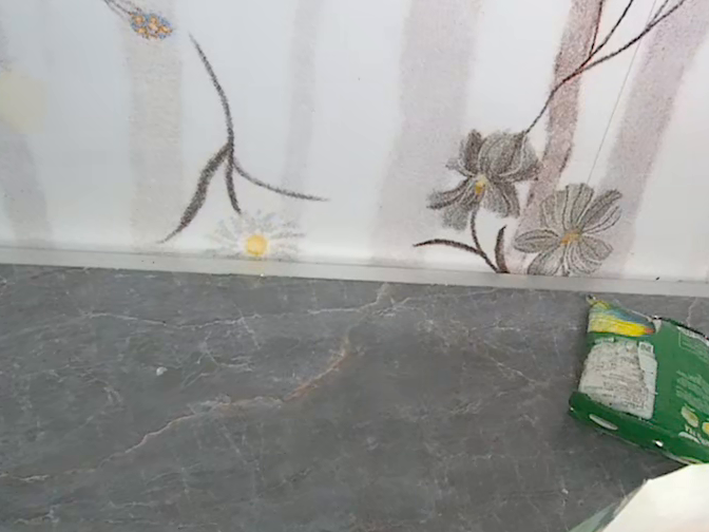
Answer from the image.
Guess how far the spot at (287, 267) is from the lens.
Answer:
621 mm
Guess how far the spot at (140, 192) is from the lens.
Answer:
597 mm
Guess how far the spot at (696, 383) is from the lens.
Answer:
530 mm
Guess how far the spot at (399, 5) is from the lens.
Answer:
515 mm
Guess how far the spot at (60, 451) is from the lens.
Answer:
476 mm
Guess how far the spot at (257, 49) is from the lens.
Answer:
531 mm
